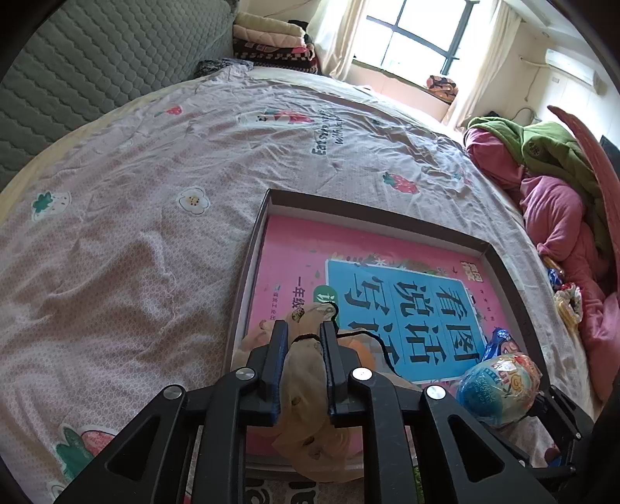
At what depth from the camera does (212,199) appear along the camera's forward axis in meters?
0.224

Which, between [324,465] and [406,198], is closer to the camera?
[324,465]

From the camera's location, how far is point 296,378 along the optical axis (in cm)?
8.6

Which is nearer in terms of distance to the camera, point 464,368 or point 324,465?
point 324,465

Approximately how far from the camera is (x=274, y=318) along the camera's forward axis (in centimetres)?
16.7

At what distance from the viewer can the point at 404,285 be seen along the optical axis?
213 millimetres

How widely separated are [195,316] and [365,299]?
0.443ft

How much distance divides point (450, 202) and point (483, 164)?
55.4 centimetres

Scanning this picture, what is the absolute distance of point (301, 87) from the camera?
64.9 cm

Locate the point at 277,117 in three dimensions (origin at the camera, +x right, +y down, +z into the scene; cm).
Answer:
(-5.8, -29.6, 41.0)

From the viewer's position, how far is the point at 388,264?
0.749ft

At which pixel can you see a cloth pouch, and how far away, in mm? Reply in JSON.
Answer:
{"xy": [306, 372], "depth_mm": 86}

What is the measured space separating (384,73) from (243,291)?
2902 mm

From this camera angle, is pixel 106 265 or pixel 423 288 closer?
pixel 106 265

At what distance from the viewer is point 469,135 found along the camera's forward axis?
0.744 meters

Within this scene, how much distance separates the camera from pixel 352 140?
1.392 ft

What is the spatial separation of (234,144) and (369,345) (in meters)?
0.317

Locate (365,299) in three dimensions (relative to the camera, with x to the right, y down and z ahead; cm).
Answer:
(5.0, 2.8, 19.5)
